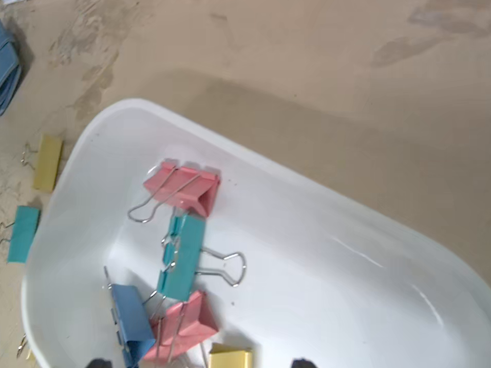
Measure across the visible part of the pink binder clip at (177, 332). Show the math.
Actual size ≈ 2.8 cm
Opposite edges: (165, 313), (188, 349)
Apparent size = √((188 - 165)² + (349 - 313)²) = 43 px
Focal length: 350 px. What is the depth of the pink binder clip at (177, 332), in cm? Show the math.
Depth = focal length · actual size / apparent size = 350 · 2.8 / 43 = 22.8 cm
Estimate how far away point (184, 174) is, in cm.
24.8
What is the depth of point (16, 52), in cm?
40.7
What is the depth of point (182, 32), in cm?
29.2
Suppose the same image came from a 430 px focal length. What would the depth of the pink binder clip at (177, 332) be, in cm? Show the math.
Depth = focal length · actual size / apparent size = 430 · 2.8 / 43 = 28.0 cm
